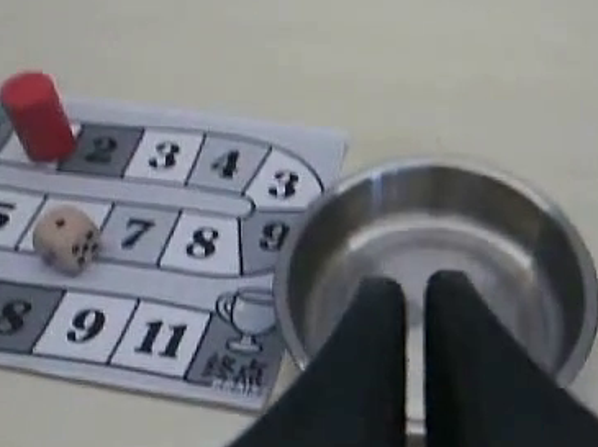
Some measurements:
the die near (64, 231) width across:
3.9 centimeters
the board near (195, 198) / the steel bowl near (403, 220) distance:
14.1 centimeters
